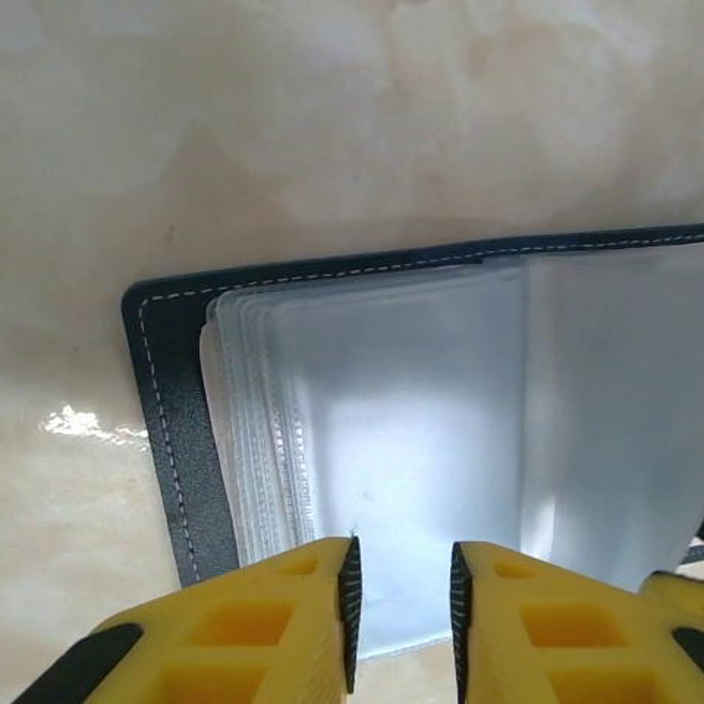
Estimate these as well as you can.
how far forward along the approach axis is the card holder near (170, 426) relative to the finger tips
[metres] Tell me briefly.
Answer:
0.030 metres.
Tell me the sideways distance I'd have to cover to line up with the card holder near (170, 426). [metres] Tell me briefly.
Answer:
Close to 0.048 metres left.
